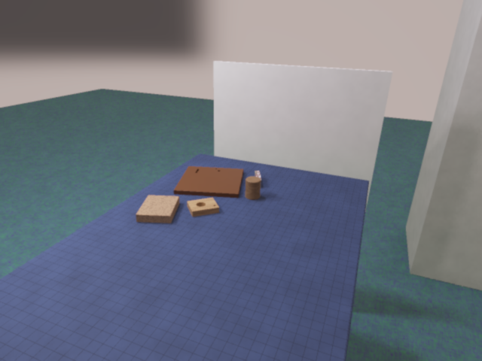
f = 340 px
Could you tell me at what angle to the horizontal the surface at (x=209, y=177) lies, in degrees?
0 deg
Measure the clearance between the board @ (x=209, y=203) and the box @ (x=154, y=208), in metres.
0.022 m
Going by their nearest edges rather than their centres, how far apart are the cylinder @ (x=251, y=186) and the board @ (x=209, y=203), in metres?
0.090 m
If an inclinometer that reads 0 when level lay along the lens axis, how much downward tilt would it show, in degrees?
24 deg
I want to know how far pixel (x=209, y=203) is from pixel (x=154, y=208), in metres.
0.133 m
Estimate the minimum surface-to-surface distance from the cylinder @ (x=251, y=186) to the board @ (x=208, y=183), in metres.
0.017 m
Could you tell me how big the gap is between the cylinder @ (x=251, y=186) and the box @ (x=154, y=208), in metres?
0.173 m
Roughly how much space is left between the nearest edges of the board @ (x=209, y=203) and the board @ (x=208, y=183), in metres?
0.035 m
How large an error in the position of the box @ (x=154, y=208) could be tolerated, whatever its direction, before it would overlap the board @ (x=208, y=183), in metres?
0.048 m
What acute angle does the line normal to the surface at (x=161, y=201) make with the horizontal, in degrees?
90 deg
